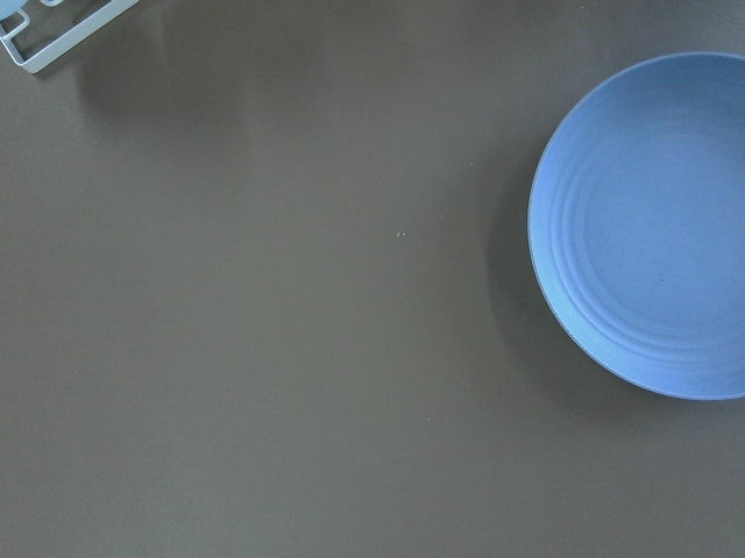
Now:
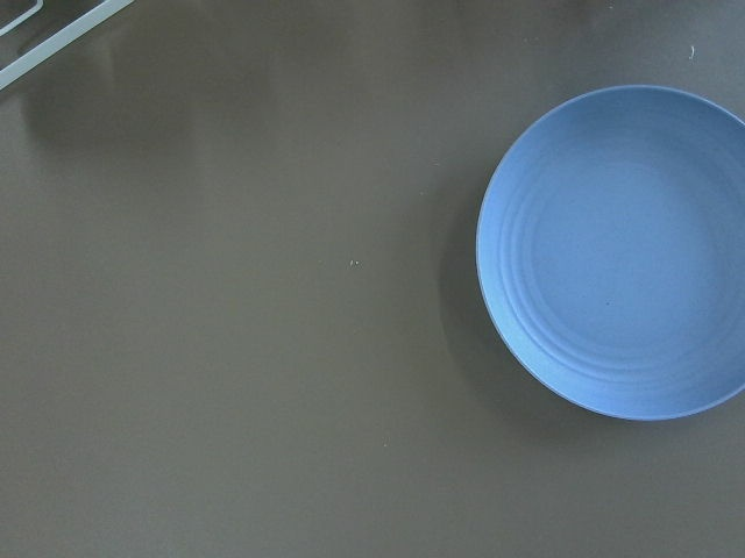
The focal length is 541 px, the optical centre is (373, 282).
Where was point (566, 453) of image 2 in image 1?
[615, 433]
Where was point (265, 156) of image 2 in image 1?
[313, 127]
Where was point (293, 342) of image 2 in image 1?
[339, 314]
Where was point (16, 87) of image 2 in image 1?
[70, 59]
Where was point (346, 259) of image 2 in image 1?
[393, 232]
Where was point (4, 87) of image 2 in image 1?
[57, 59]
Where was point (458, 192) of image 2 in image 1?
[508, 164]
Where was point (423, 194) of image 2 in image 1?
[472, 166]
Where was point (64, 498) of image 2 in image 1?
[115, 462]
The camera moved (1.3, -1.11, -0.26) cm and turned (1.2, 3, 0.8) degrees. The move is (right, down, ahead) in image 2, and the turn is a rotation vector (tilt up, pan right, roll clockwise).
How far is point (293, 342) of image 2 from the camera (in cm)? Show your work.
In image 1: (339, 314)
Lens distortion: small
Without the rotation = (339, 314) rotated by (-1.2, -3, -0.8) degrees = (311, 326)
Shift in x = 311 - 293 = 18 px
Pixels from centre = 311 - 373 = -62 px
Depth = (focal length * move right - pixels from centre * move ahead) / shift = (541 * 1.3 - (-62) * (-0.26)) / 18 = (703.3 - 16.12) / 18 = 687.18 / 18 = 38.2 cm
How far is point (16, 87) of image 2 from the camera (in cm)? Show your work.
In image 1: (70, 59)
Lens distortion: small
Without the rotation = (70, 59) rotated by (-1.2, -3, -0.8) degrees = (31, 70)
Shift in y = 70 - 87 = -17 px
Pixels from centre = 70 - 282 = -212 px
Depth = (focal length * move down - pixels from centre * move ahead) / shift = (541 * (-1.11) - (-212) * (-0.26)) / (-17) = (-600.51 - 55.12) / (-17) = -655.63 / (-17) = 38.6 cm
